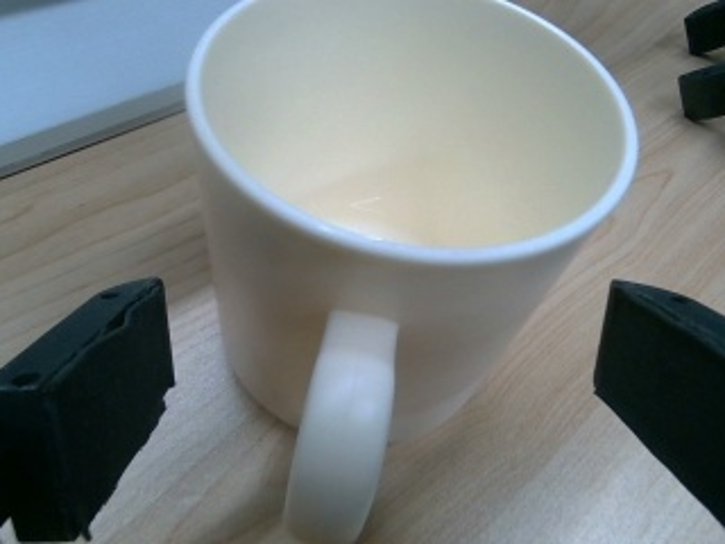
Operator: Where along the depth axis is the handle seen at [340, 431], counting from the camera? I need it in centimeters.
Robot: 6.7 cm
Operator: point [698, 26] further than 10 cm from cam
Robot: Yes
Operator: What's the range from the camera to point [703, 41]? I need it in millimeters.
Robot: 293 mm
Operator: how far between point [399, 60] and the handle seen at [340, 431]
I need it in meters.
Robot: 0.099 m
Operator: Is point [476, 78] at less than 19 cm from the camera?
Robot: Yes
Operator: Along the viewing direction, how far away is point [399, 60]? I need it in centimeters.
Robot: 12.8 cm
